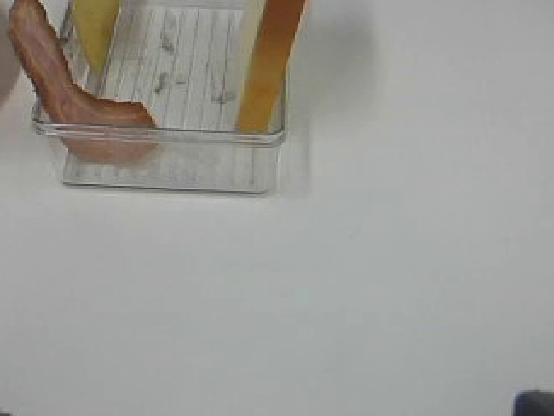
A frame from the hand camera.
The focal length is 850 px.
Does the gap between the lens and the point at (82, 162) exceed 81 cm? Reply YES or NO.
=> NO
Okay, the point at (116, 379) versus the point at (551, 215): which one's closer to the camera?
=> That's the point at (116, 379).
Can you tell me which is farther away, the point at (80, 340) or the point at (348, 171)?
=> That would be the point at (348, 171).
How far would I have to move to get from the point at (348, 171) to the point at (348, 249) in a straight line?
=> Roughly 6 cm.
Guess how far the point at (99, 174) is from the lens.
=> The point at (99, 174) sits about 47 cm away.
Need depth of the point at (348, 249) from the camera.
=> About 45 cm.
